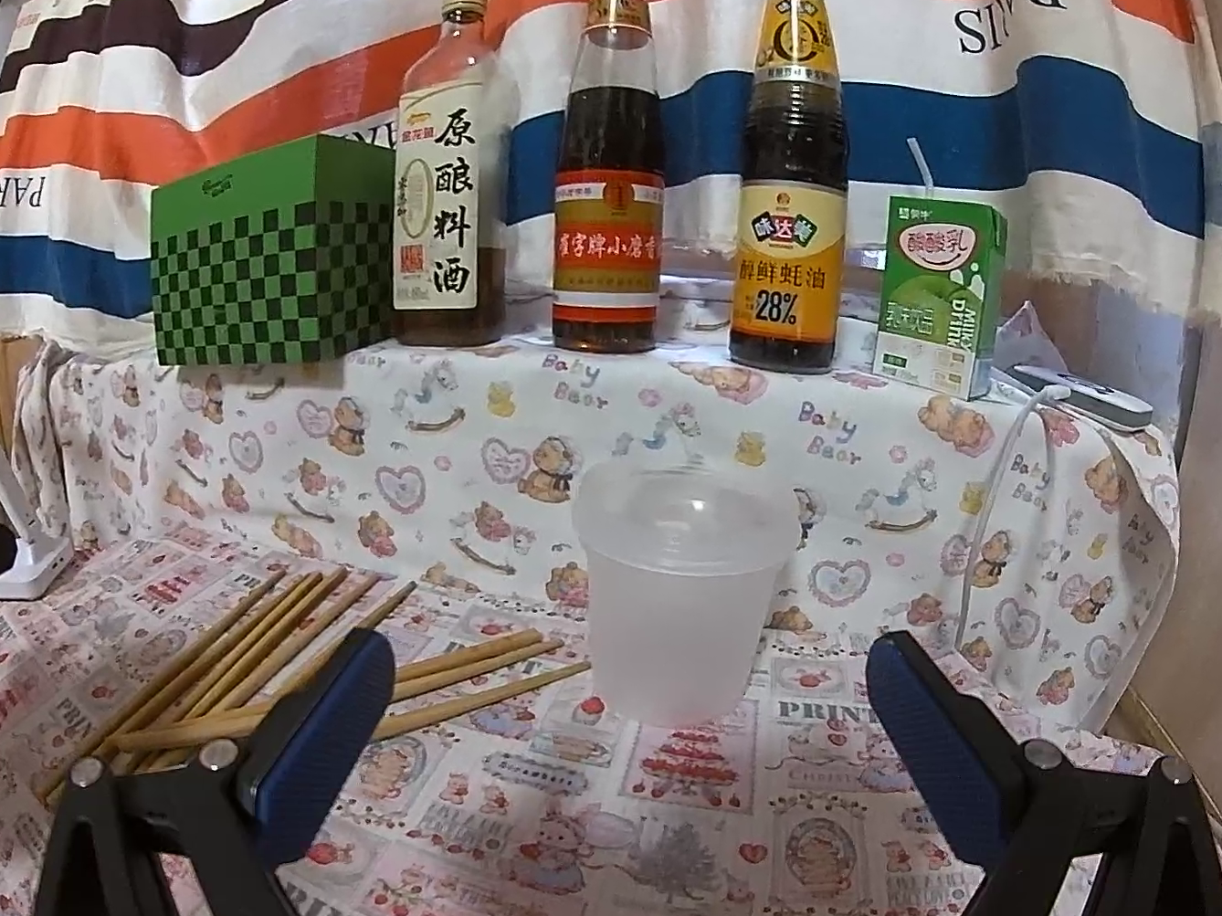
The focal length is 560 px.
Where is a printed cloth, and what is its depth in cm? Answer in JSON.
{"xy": [536, 867], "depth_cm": 15.8}
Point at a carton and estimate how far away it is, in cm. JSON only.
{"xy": [947, 248], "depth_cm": 24.6}
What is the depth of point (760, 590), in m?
0.210
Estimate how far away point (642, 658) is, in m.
0.221
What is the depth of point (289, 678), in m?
0.232
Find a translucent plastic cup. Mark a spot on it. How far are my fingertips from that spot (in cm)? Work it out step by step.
Where the fingertips would meet: pixel (636, 625), depth ≈ 12.9 cm
Translucent plastic cup: pixel (689, 549), depth ≈ 19.6 cm
Forward = object depth - fingertip depth = 19.6 - 12.9 = 6.7 cm
Right of the fingertips ≈ 1.9 cm
Down from the fingertips ≈ -0.9 cm
Straight-line distance = √(forward² + right² + down²) = √(6.7² + 1.9² + (-0.9)²) = 7.0 cm
